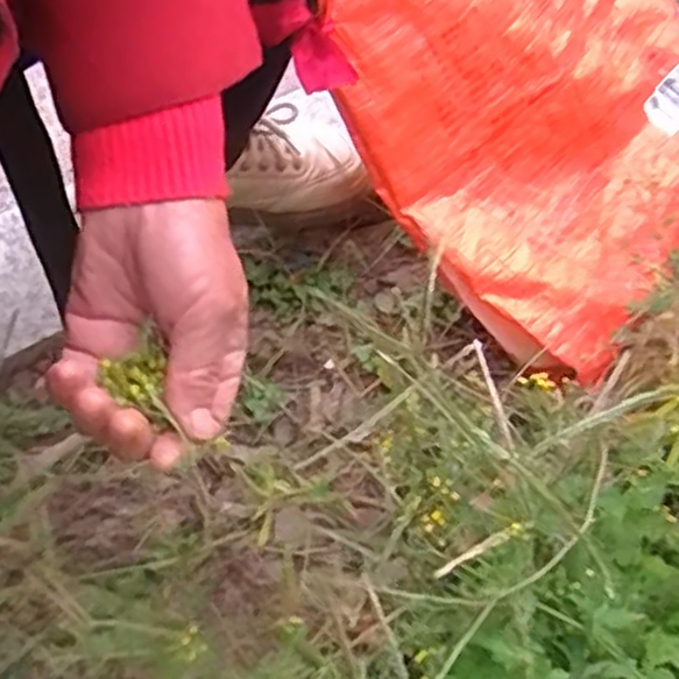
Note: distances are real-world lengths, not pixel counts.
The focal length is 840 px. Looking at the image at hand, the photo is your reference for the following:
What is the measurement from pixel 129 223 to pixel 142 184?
0.02 m

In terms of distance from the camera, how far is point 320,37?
52.5 cm

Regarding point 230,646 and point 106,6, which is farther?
point 230,646

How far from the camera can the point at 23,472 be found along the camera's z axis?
63.7cm

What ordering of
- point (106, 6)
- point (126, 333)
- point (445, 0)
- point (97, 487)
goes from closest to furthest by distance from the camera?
point (106, 6), point (126, 333), point (445, 0), point (97, 487)

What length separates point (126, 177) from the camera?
1.144 ft

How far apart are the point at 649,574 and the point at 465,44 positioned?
0.38m

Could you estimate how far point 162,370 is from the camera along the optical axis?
0.37m

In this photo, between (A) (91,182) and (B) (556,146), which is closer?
(A) (91,182)

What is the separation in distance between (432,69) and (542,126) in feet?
0.38

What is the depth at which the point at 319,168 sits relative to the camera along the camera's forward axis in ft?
2.34

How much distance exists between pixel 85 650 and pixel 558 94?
1.704 ft

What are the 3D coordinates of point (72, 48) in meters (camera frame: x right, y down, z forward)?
(-0.111, -0.122, 0.344)

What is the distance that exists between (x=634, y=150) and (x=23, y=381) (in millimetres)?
546

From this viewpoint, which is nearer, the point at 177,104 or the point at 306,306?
the point at 177,104

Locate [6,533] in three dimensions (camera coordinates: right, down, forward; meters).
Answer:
(-0.224, 0.127, 0.608)

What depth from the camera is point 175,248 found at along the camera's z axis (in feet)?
1.14

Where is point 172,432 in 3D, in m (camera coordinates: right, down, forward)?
(-0.067, 0.036, 0.354)

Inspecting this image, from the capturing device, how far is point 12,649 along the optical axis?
589mm

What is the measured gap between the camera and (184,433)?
354 millimetres

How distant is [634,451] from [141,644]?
1.162 ft

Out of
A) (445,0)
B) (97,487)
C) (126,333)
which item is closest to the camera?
(126,333)

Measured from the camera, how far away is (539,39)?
24.79 inches
